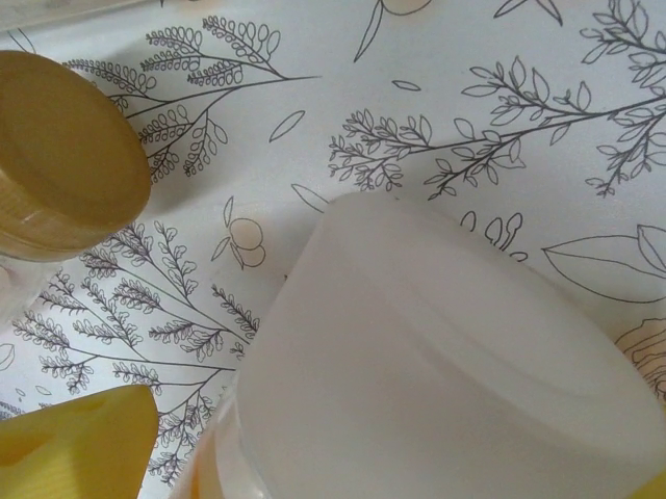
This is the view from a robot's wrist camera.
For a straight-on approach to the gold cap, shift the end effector 5 centimeters left and 5 centimeters up.
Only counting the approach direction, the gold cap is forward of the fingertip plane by 1 centimeter.
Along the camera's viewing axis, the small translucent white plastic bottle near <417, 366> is 9 centimeters out.
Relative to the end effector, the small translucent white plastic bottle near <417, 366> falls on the right.
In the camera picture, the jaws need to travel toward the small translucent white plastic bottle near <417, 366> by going up.
